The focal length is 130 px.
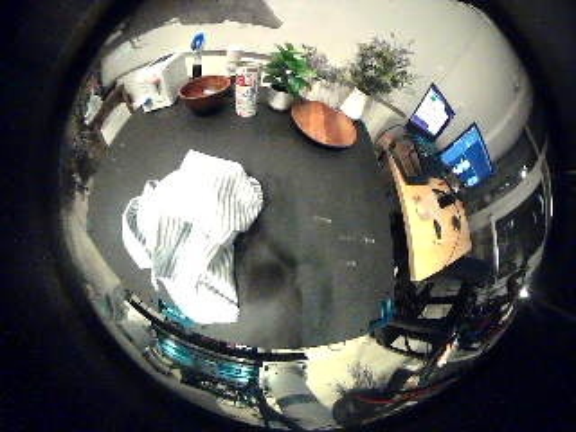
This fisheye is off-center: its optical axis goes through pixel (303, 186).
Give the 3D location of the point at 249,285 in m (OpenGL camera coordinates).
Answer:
(-0.106, -0.191, -0.206)

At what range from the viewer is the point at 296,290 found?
0.227 meters

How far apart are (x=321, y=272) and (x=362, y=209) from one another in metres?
0.214

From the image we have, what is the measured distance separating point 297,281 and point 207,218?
210 mm

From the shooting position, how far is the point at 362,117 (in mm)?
670

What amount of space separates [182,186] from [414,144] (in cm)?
73.1

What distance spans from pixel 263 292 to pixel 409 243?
0.508 metres

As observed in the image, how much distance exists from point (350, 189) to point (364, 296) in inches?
11.75

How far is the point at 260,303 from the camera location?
19.4 centimetres

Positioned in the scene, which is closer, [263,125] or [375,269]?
[375,269]

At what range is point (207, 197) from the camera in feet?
0.649

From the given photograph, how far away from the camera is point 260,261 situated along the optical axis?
0.234 meters

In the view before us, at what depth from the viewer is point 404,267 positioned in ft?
2.177

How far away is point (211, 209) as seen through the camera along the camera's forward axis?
19.5 centimetres

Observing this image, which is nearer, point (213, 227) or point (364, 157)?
point (213, 227)

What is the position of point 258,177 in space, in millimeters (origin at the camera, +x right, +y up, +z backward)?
(-114, 18, -320)

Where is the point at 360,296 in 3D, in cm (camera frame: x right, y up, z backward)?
(13.8, -27.5, -25.4)

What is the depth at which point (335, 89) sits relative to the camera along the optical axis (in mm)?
545

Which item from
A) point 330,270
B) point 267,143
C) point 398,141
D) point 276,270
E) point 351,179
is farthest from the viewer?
point 398,141

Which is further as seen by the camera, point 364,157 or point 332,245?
point 364,157

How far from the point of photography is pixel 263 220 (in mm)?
276

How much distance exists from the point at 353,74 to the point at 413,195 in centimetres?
56.3

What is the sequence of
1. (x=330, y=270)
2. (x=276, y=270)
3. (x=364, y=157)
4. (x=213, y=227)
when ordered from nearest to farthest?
(x=213, y=227), (x=276, y=270), (x=330, y=270), (x=364, y=157)
